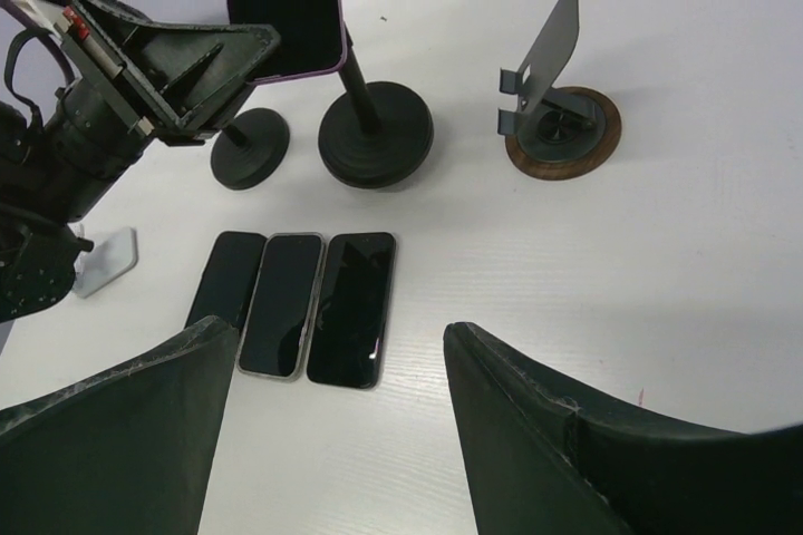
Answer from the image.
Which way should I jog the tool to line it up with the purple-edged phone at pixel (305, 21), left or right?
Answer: left
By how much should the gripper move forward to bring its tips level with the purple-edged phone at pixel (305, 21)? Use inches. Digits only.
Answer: 8.4
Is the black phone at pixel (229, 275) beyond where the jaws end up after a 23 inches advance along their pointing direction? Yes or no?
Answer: No.
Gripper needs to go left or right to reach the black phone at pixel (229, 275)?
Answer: left
